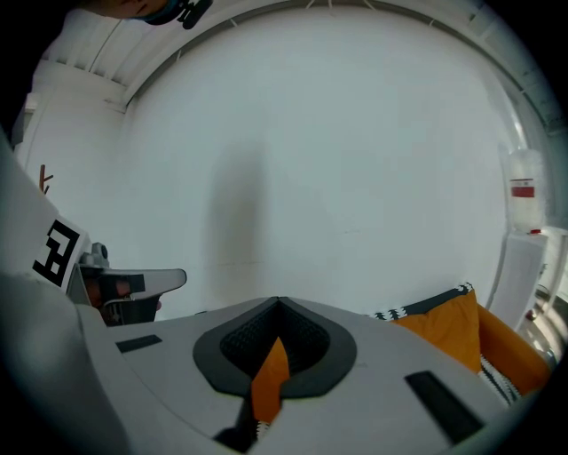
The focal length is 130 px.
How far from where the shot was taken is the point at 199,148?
49.3 centimetres

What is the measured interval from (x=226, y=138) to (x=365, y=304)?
834 millimetres

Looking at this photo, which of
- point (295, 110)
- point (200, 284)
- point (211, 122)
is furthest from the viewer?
point (200, 284)

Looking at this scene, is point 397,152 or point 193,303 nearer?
point 397,152

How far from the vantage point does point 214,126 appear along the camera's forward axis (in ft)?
1.523

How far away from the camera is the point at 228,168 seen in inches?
18.61

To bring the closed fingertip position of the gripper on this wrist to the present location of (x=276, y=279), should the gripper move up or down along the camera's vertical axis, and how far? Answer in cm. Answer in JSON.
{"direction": "down", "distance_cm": 13.4}

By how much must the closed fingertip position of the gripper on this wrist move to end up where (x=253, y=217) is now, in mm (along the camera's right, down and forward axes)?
(-104, -98, 369)

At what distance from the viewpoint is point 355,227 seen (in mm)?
399

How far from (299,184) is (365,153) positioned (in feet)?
0.791

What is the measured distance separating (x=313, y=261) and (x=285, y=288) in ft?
0.493

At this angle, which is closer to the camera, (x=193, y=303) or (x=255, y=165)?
(x=255, y=165)

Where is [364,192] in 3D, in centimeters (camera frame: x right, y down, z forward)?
(25.3, -11.8, 37.8)

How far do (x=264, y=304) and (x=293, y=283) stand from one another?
40.2 cm

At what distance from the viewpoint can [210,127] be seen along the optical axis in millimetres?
468

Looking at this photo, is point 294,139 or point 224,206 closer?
point 294,139

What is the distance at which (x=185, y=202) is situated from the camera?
54.0cm

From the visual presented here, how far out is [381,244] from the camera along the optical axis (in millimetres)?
384

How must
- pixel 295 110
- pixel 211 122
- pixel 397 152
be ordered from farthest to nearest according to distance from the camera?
1. pixel 211 122
2. pixel 295 110
3. pixel 397 152

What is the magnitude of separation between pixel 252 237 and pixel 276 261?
0.409 ft

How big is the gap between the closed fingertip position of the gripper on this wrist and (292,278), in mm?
384

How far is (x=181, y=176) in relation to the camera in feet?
1.744

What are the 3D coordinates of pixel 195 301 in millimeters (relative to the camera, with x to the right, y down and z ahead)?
(-481, 392, 599)

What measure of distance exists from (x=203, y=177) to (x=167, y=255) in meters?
0.500

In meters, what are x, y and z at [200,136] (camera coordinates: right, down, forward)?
(-0.389, -0.432, 0.486)

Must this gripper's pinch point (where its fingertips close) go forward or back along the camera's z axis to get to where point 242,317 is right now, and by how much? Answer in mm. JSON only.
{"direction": "back", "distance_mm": 35}

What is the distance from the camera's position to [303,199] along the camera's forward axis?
1.402 feet
